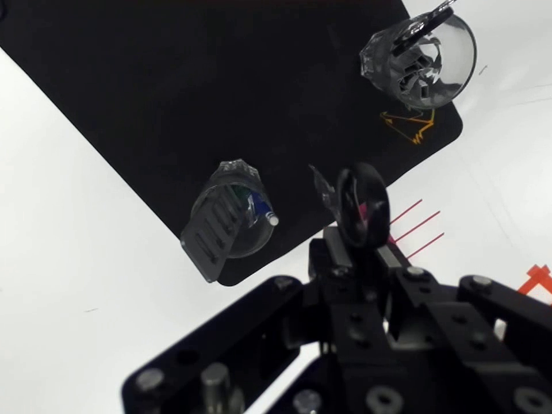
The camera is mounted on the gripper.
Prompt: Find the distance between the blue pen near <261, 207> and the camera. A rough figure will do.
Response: 391 mm.

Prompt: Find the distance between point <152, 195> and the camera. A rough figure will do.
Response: 510 mm.

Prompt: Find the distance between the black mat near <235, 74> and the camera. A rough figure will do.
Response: 464 mm.

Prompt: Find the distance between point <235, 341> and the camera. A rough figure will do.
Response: 95 mm.

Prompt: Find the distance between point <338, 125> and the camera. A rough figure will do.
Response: 493 mm.

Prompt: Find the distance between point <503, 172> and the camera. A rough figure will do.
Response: 537 mm.

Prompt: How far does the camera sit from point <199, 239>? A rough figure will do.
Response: 364 mm.

